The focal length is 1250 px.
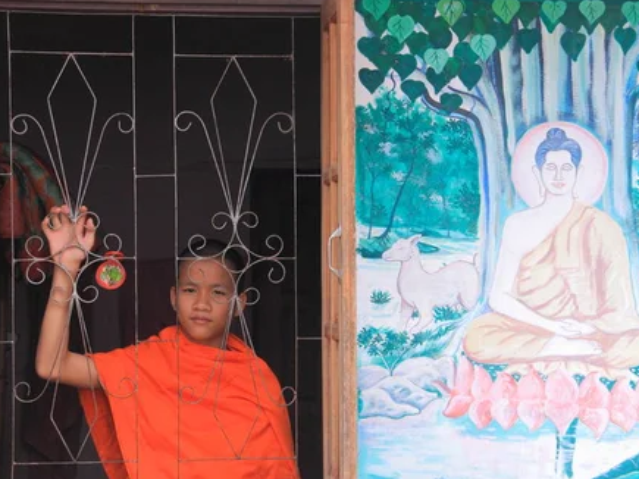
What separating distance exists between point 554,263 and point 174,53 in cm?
146

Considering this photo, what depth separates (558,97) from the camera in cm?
414

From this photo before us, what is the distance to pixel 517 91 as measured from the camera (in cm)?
413

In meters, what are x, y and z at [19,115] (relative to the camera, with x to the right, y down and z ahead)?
(-1.00, -0.41, 4.18)

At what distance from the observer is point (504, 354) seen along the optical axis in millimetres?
4107

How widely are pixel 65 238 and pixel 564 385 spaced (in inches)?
68.0

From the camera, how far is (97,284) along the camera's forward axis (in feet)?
13.7

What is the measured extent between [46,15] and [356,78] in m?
1.06

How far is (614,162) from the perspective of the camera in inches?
163

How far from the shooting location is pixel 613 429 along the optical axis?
412cm

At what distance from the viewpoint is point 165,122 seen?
4261mm

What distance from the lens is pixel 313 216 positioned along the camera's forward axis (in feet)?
13.9

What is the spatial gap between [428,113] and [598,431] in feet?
3.90

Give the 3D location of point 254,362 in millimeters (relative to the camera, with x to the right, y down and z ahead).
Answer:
(-219, 416, 4236)

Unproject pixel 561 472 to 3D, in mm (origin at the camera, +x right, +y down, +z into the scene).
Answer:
(799, 767, 4106)

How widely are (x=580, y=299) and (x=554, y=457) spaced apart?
0.53 m

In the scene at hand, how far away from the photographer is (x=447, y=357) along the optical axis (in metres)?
4.09

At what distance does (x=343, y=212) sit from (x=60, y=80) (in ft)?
3.77
